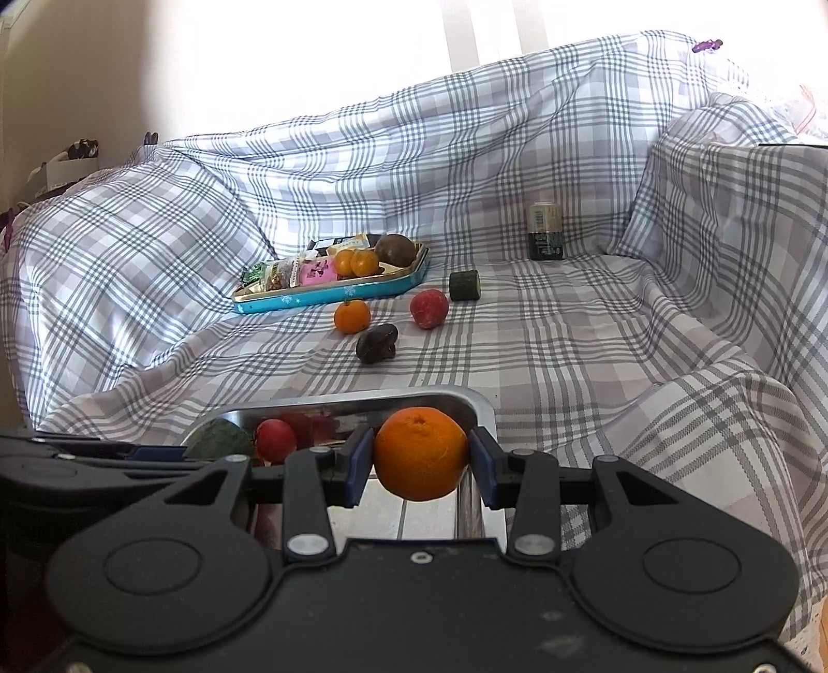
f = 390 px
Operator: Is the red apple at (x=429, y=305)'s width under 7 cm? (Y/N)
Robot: Y
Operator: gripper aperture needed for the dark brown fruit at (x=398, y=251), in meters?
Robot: I'd estimate 0.061 m.
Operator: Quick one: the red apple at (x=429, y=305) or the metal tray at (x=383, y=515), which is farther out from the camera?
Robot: The red apple is further away.
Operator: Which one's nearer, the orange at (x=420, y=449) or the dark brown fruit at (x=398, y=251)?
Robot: The orange, by the look of it.
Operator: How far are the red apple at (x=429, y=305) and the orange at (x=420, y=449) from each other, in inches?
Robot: Around 11.4 in, point to point.
